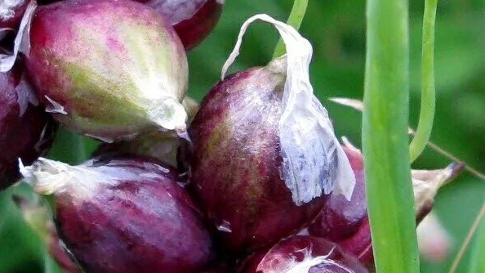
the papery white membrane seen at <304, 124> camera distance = 171 millimeters
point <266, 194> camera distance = 175 millimeters
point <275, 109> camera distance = 173 millimeters
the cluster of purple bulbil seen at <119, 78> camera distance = 170 millimeters
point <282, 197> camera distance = 175 millimeters
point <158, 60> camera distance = 172 millimeters
